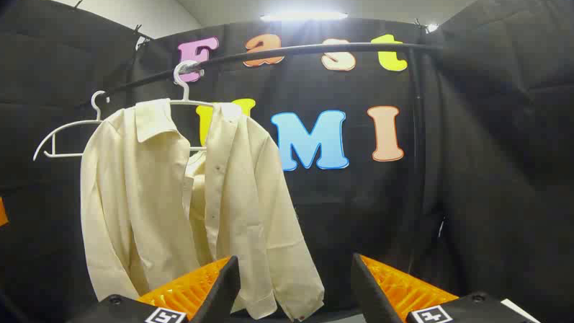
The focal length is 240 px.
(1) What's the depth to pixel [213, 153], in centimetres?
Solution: Estimated at 39.4 cm.
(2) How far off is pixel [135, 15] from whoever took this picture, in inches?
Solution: Somewhere near 62.0 in.
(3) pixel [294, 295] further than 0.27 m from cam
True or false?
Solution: True
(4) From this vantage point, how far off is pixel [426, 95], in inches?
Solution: Roughly 36.2 in from the viewpoint.
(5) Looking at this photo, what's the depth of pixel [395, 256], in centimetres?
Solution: About 101.5 cm.
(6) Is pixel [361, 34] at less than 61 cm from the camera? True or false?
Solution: False
